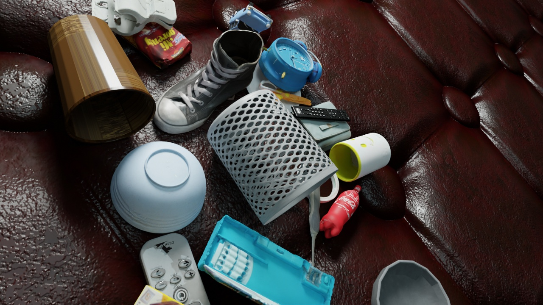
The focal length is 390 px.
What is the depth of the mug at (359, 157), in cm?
81.7
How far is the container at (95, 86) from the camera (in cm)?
61.3
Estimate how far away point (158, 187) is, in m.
0.564
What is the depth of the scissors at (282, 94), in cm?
83.5
